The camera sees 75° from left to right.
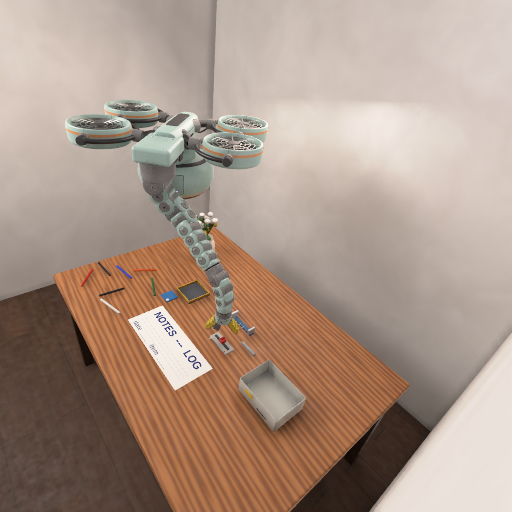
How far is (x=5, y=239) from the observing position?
2.38 meters

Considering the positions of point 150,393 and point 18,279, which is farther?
point 18,279

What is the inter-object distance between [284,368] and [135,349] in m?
0.66

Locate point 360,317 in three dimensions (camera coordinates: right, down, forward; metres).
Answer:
(0.710, 0.418, 2.270)

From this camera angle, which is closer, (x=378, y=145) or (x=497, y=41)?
(x=497, y=41)

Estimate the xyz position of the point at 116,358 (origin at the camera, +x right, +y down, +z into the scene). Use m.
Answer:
(-0.595, 0.438, 1.427)

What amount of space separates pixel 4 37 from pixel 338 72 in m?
1.87

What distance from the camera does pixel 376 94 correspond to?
1.73m

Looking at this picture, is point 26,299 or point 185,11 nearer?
point 185,11

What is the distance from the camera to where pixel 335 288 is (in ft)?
7.77

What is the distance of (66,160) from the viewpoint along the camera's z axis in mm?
2374

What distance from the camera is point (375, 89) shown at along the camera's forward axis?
172.7 centimetres

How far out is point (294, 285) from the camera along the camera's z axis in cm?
270.9

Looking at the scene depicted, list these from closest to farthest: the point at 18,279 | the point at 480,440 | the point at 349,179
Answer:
the point at 480,440 → the point at 349,179 → the point at 18,279

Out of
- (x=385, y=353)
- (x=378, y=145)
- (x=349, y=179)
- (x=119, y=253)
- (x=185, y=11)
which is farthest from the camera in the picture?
(x=119, y=253)

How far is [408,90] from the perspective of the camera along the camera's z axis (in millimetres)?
1607

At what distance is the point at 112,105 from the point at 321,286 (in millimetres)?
1739

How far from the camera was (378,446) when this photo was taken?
1.99m

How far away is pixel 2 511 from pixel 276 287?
5.508 ft

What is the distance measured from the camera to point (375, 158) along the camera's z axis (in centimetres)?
184.1

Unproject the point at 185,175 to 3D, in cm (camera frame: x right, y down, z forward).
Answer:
(-29.4, -33.6, 139.4)

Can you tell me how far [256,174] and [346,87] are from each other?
0.99 m

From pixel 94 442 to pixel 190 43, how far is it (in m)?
2.73
